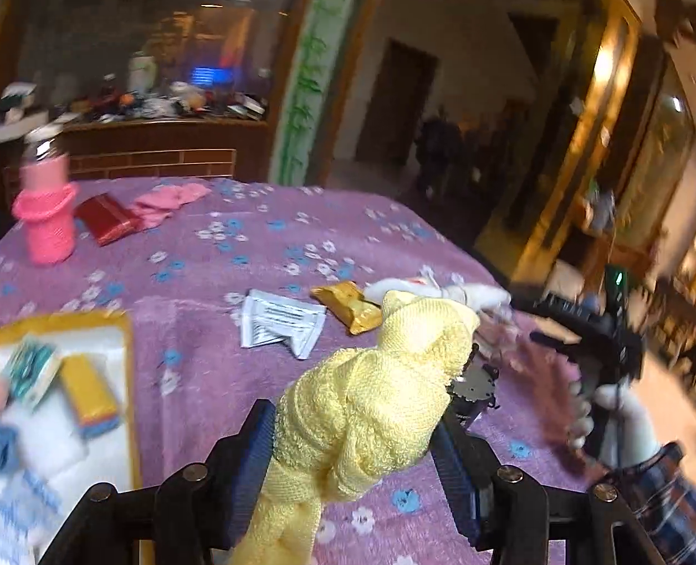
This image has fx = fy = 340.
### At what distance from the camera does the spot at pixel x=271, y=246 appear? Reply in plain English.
The spot at pixel x=271, y=246 lies at roughly 0.500 m from the camera.

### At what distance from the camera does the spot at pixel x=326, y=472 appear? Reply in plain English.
The spot at pixel x=326, y=472 lies at roughly 0.102 m from the camera.

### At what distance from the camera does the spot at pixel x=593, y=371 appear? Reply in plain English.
The spot at pixel x=593, y=371 lies at roughly 0.274 m from the camera.

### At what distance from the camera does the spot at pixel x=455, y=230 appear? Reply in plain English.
The spot at pixel x=455, y=230 lies at roughly 2.799 m from the camera.

